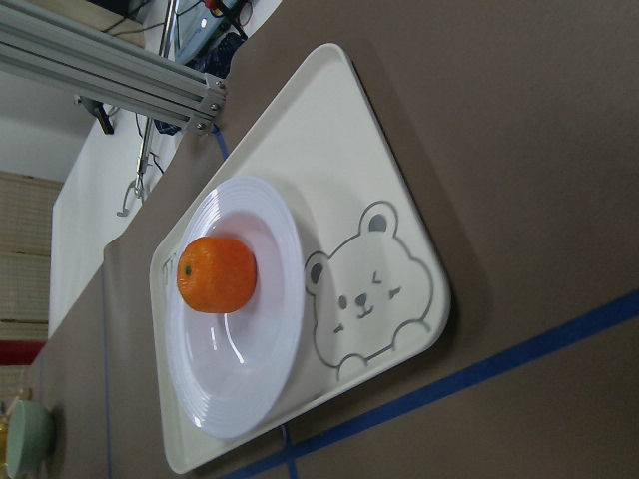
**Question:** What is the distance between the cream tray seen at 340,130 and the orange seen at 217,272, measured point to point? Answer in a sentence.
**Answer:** I'd say 0.159 meters.

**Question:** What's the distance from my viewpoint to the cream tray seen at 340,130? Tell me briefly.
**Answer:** 0.370 meters, roughly.

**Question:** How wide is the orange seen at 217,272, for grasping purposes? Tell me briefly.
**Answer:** Just about 0.071 meters.

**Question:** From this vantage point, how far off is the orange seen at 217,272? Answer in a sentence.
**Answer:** The depth is 0.397 meters.

